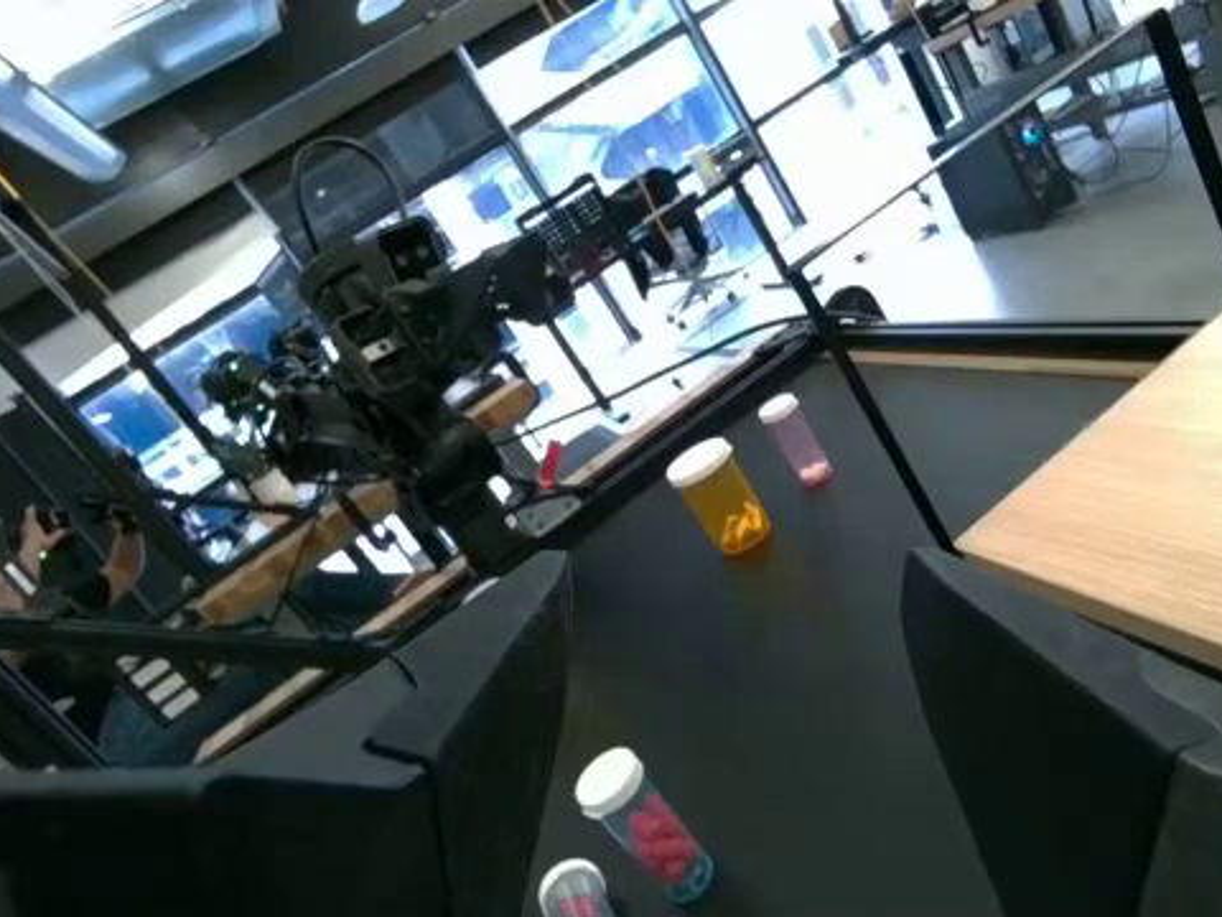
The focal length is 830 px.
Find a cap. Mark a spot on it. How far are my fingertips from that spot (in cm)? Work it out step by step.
Where the fingertips would meet: pixel (758, 598), depth ≈ 10.9 cm
Cap: pixel (612, 778), depth ≈ 30.9 cm
Forward = object depth - fingertip depth = 30.9 - 10.9 = 20.0 cm
Right of the fingertips ≈ -3.5 cm
Down from the fingertips ≈ 10.1 cm
Total distance = √(forward² + right² + down²) = √(20.0² + (-3.5)² + 10.1²) = 22.7 cm
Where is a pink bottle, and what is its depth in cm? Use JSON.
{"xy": [780, 416], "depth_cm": 57.2}
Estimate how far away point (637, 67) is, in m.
3.512
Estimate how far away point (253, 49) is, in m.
3.274
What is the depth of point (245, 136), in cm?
336.3
